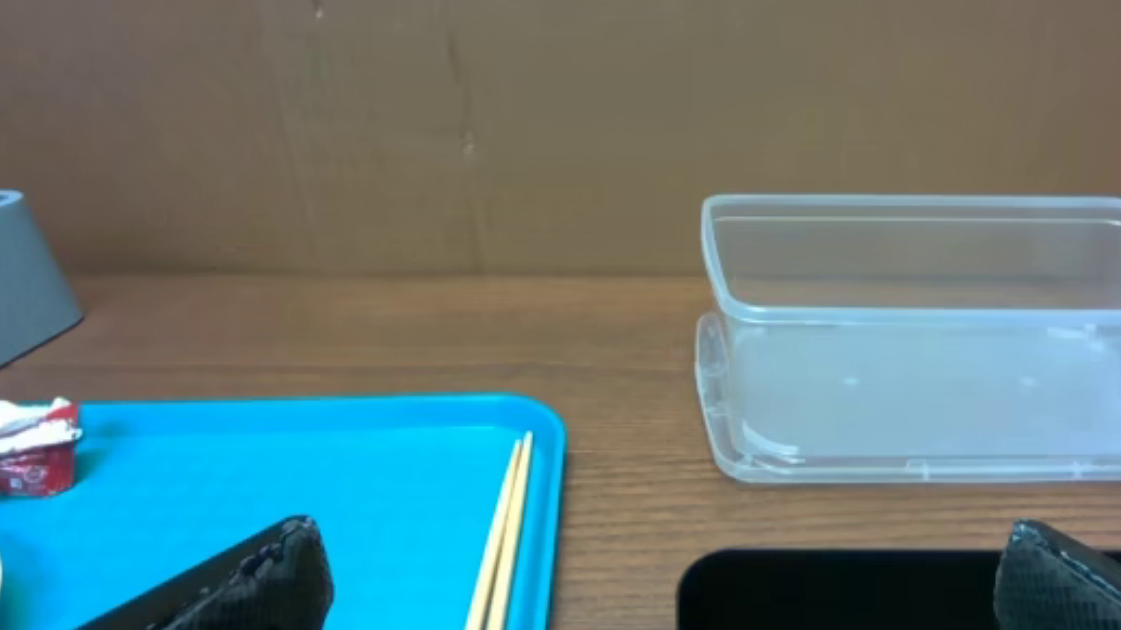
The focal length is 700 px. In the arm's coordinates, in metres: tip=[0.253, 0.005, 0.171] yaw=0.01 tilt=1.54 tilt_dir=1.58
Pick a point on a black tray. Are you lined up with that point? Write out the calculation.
Black tray: at (799, 618)
Spot straight below the gripper: below the picture
Gap right in the picture ≈ 0.057 m
Gap up in the picture ≈ 0.130 m
Picture right, in the arm's axes = (cos(yaw), sin(yaw)) = (cos(0.01), sin(0.01)) = (1.000, 0.010)
Picture up, in the arm's axes = (-sin(yaw), cos(yaw)) = (-0.010, 1.000)
Move = gap right × picture right + gap up × picture up = 0.057 × (1.000, 0.010) + 0.130 × (-0.010, 1.000) = (0.056, 0.131) m
Goal = tip + move = (0.253, 0.005) + (0.056, 0.131) = (0.309, 0.136) m
Distance to move = √(0.056² + 0.131²) = 0.142 m
Lined up (within 0.02 m)? 0.142 ≥ 0.02, so no
